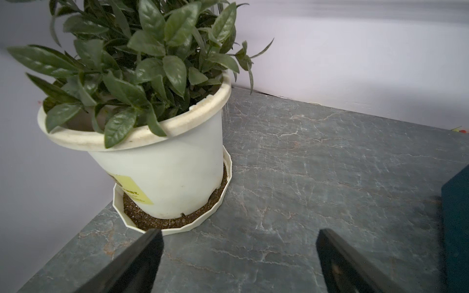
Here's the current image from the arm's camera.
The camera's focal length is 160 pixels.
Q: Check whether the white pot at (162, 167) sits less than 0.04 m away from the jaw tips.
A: Nope.
